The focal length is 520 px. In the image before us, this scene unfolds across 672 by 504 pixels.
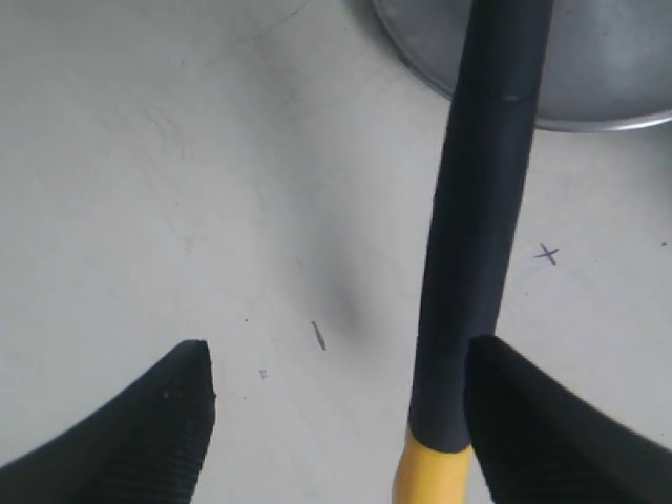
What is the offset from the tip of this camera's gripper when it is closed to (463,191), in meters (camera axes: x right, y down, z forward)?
(0.029, -0.043, 0.004)

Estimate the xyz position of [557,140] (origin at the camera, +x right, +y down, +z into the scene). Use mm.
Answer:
(92, -38, 215)

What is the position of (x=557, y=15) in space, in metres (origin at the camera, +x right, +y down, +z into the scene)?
(0.093, -0.091, 0.219)

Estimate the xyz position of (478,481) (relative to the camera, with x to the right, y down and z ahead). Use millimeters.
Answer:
(27, 47, 99)

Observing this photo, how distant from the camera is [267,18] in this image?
0.850 feet

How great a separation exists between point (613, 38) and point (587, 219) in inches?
2.96

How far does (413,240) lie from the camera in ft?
0.738

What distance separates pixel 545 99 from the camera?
0.692 ft

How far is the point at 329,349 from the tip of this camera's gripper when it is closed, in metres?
0.111

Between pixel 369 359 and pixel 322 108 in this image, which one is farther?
pixel 322 108

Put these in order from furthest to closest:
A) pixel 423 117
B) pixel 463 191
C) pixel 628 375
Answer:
pixel 423 117
pixel 628 375
pixel 463 191

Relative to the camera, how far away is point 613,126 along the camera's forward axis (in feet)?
0.644

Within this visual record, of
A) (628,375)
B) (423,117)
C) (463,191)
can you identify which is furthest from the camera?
(423,117)

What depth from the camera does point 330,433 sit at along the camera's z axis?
0.225 meters

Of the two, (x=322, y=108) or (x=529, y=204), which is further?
(x=322, y=108)

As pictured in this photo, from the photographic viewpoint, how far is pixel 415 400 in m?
0.147

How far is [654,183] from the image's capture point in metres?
0.203

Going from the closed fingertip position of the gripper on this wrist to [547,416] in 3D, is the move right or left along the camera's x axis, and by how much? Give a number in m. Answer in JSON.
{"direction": "right", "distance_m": 0.032}

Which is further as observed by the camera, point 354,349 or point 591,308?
point 354,349

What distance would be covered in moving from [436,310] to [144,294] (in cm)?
17.3

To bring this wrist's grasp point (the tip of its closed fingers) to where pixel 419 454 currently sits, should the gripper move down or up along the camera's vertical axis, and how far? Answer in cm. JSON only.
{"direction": "down", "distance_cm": 2.9}

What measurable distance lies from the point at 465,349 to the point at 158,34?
24.4 cm

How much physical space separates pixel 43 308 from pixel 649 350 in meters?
0.283

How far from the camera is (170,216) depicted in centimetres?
26.0

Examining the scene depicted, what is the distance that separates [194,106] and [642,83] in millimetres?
199

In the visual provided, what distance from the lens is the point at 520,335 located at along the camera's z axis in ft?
0.685

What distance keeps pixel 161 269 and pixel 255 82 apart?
4.09 inches
